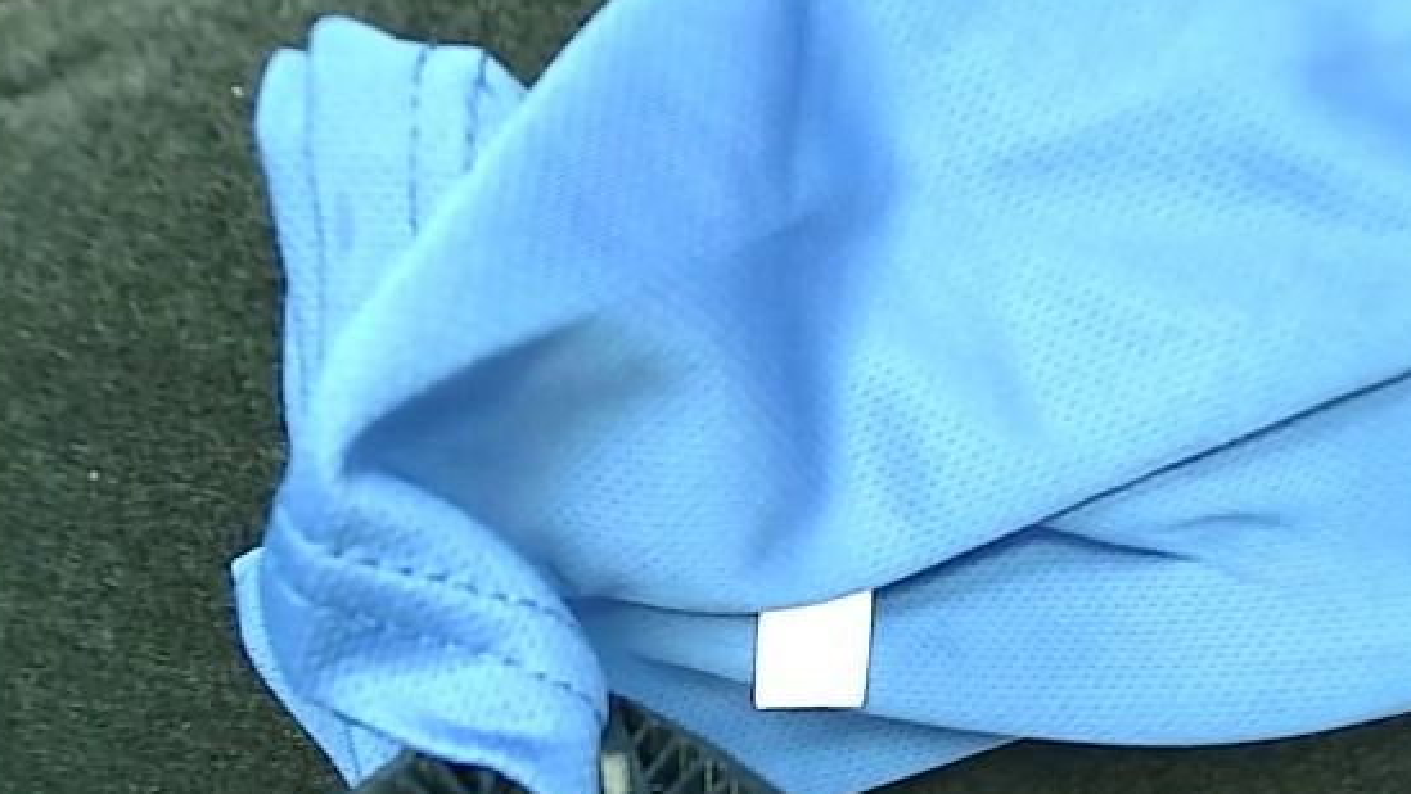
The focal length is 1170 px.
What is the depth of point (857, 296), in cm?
14.4
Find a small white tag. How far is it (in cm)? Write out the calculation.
Pixel: (808, 661)
Endpoints: (754, 650), (869, 650)
Apparent size = 869 − 754 = 115 px
Actual size ≈ 1.5 cm
Depth = focal length × actual size / apparent size = 1170 × 1.5 / 115 = 15.3 cm
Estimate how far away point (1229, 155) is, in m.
0.143
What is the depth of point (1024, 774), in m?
0.186
